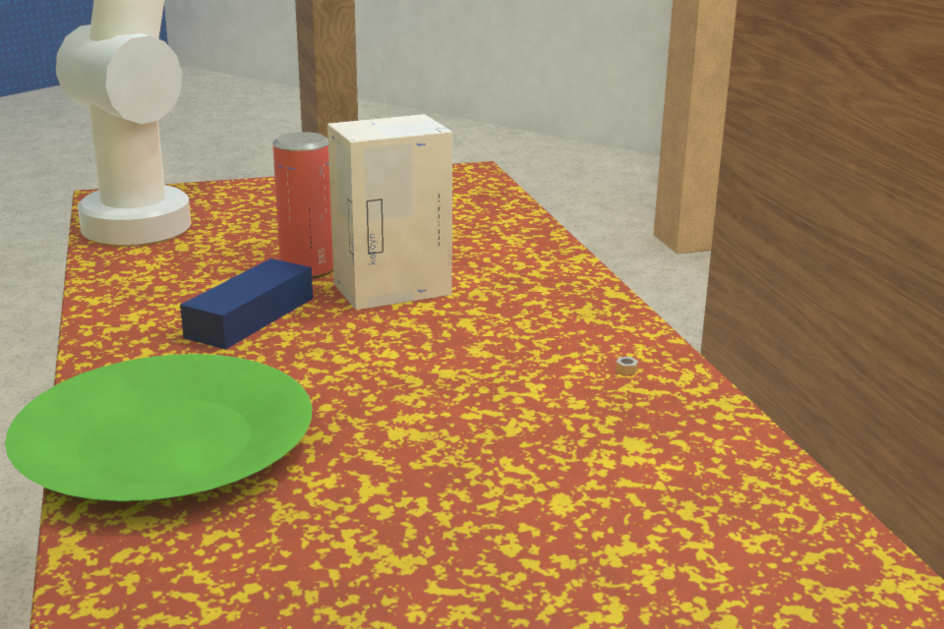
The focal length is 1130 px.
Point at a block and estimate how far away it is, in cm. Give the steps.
Location: (246, 303)
Edge pixels: (183, 336), (311, 271)
Size in pixels = √((311 - 183)² + (336 - 271)²) = 144 px
Actual size ≈ 13.4 cm
Depth = focal length × actual size / size in pixels = 1130 × 13.4 / 144 = 105.2 cm
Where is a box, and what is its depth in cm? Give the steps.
Location: (391, 209)
Edge pixels: (389, 118), (396, 303)
Size in pixels = √((396 - 389)² + (303 - 118)²) = 185 px
Actual size ≈ 16.8 cm
Depth = focal length × actual size / size in pixels = 1130 × 16.8 / 185 = 102.6 cm
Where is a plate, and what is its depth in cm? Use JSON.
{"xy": [158, 427], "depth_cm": 82.7}
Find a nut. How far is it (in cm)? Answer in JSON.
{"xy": [626, 366], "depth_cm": 91.8}
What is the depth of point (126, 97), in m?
1.12
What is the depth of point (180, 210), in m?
1.20
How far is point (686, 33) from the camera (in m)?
2.81
